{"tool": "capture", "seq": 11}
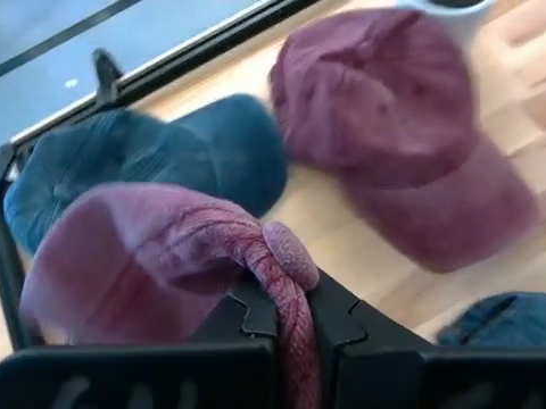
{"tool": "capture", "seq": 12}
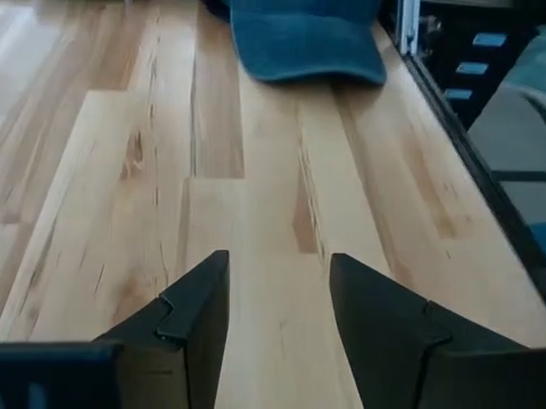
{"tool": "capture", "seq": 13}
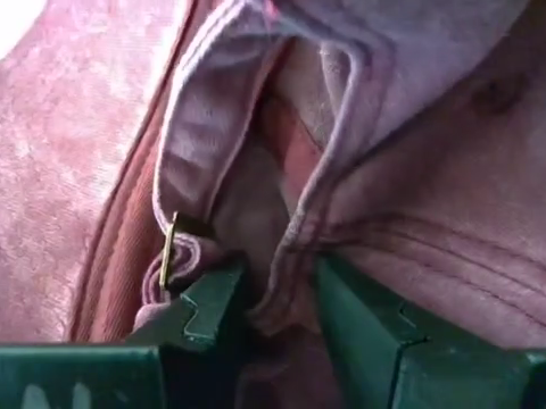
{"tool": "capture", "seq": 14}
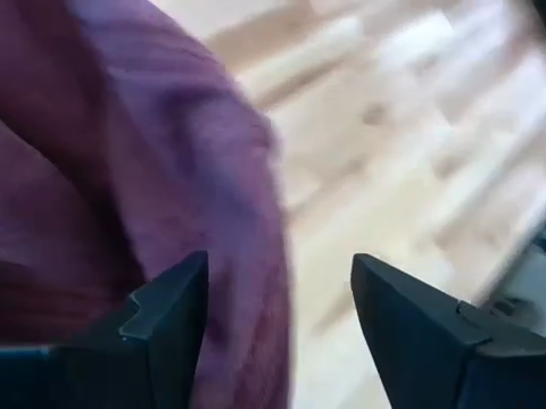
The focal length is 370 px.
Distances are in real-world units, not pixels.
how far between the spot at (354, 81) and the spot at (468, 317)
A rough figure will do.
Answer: 38 cm
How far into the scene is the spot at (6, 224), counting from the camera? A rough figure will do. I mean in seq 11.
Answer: 38 cm
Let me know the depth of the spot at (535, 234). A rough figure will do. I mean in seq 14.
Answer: 51 cm
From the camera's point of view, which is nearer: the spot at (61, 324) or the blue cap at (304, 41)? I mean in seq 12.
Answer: the spot at (61, 324)
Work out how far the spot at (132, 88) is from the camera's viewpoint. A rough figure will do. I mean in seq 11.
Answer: 42 cm
